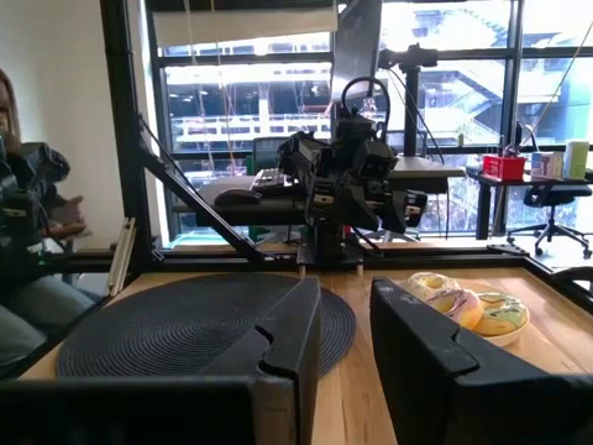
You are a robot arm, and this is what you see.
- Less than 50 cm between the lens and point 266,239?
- Nope
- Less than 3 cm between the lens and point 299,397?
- Nope
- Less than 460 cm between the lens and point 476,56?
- Yep
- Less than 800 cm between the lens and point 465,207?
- Yep
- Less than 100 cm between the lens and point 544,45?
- Nope
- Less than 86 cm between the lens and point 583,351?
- Yep
